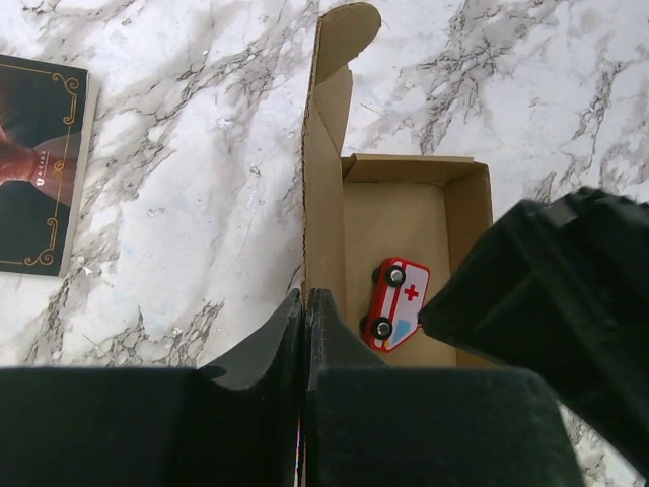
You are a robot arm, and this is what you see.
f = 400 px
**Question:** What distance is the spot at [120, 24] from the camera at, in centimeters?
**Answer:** The spot at [120, 24] is at a depth of 30.4 cm.

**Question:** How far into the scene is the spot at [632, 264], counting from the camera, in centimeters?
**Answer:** Looking through the camera, the spot at [632, 264] is about 11.6 cm away.

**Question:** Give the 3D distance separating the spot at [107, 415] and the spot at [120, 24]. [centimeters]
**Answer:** Measured point to point, the spot at [107, 415] and the spot at [120, 24] are 36.0 cm apart.

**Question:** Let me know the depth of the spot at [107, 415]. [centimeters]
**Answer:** The depth at the spot at [107, 415] is 3.1 cm.

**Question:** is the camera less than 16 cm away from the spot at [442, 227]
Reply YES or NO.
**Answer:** NO

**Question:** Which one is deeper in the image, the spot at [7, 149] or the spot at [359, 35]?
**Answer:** Of the pair the spot at [359, 35] and the spot at [7, 149], the one farther out is the spot at [7, 149].

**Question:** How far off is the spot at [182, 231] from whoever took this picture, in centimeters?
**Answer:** The estimated depth of the spot at [182, 231] from the camera is 29.3 cm.

